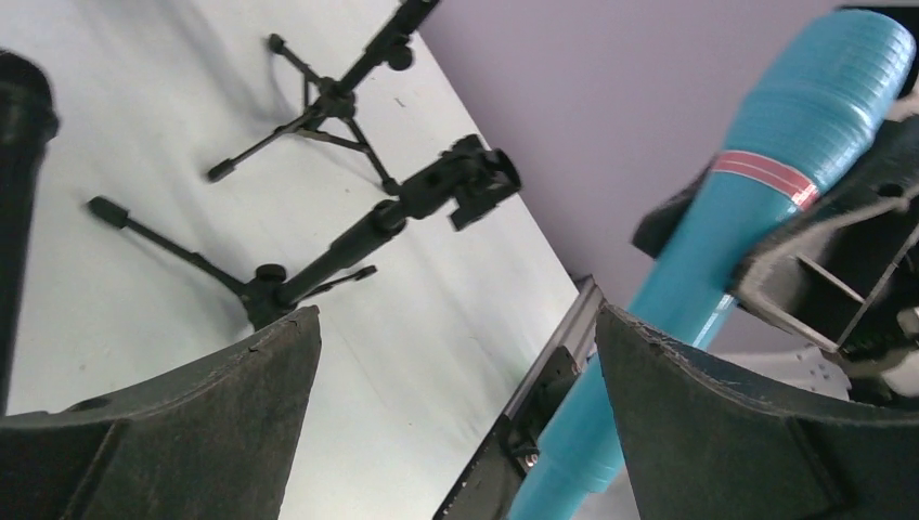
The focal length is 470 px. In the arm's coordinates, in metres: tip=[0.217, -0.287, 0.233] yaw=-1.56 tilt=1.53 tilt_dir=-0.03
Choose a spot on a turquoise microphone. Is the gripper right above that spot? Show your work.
Turquoise microphone: at (815, 107)
Going straight down, the gripper lands at: (193, 453)
Gap right in the image ≈ 0.066 m
Gap up in the image ≈ 0.064 m
Image right, in the arm's axes = (cos(yaw), sin(yaw)) = (cos(-1.56), sin(-1.56)) = (0.011, -1.000)
Image up, in the arm's axes = (-sin(yaw), cos(yaw)) = (1.000, 0.011)
Move = gap right × image right + gap up × image up = 0.066 × (0.011, -1.000) + 0.064 × (1.000, 0.011) = (0.065, -0.065) m
Goal = tip + move = (0.217, -0.287) + (0.065, -0.065) = (0.282, -0.352) m
Distance to move = √(0.065² + (-0.065)²) = 0.092 m
Lined up (within 0.02 m)? 0.092 ≥ 0.02, so no
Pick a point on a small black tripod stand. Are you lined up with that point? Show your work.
Small black tripod stand: at (387, 49)
Going straight down, the gripper lands at: (193, 453)
Gap right in the image ≈ 0.002 m
Gap up in the image ≈ 0.272 m
Image right, in the arm's axes = (cos(yaw), sin(yaw)) = (cos(-1.56), sin(-1.56)) = (0.011, -1.000)
Image up, in the arm's axes = (-sin(yaw), cos(yaw)) = (1.000, 0.011)
Move = gap right × image right + gap up × image up = 0.002 × (0.011, -1.000) + 0.272 × (1.000, 0.011) = (0.272, 0.001) m
Goal = tip + move = (0.217, -0.287) + (0.272, 0.001) = (0.489, -0.286) m
Distance to move = √(0.272² + 0.001²) = 0.272 m
Lined up (within 0.02 m)? 0.272 ≥ 0.02, so no
